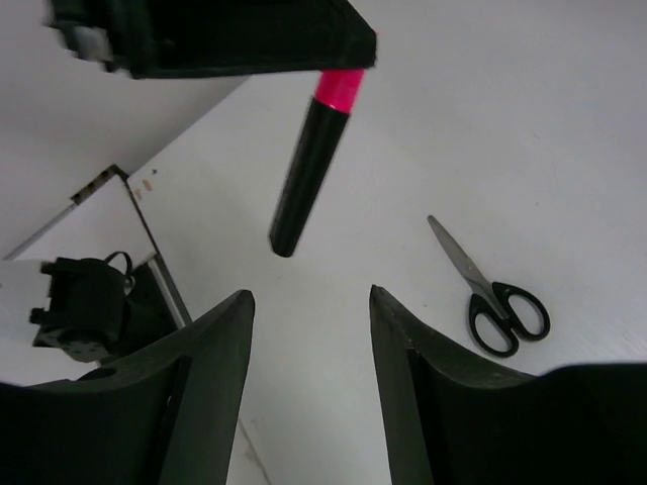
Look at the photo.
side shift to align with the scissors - right: 0.15 metres
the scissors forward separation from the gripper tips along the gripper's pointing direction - 0.11 metres
